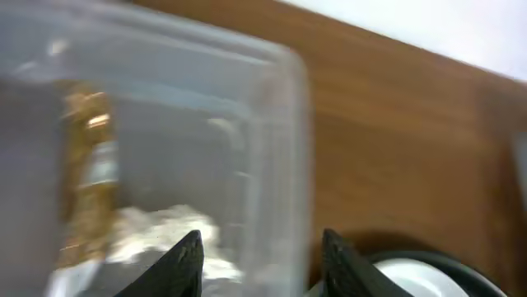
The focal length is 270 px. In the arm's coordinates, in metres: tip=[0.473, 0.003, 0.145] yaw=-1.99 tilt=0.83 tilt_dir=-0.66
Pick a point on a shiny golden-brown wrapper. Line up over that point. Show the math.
Shiny golden-brown wrapper: pixel (86, 157)
Going straight down, the gripper lands at: (217, 244)
Offset right in the picture ≈ -0.109 m
Offset up in the picture ≈ 0.062 m
Picture right, in the arm's axes = (cos(yaw), sin(yaw)) = (cos(-1.99), sin(-1.99)) = (-0.407, -0.913)
Picture up, in the arm's axes = (-sin(yaw), cos(yaw)) = (0.913, -0.407)
Move = offset right × picture right + offset up × picture up = -0.109 × (-0.407, -0.913) + 0.062 × (0.913, -0.407) = (0.101, 0.074) m
Goal = tip + move = (0.473, 0.003) + (0.101, 0.074) = (0.574, 0.077) m
Length of the move = √(0.101² + 0.074²) = 0.125 m
Lined up before moving (within 0.02 m)? 0.125 ≥ 0.02, so no
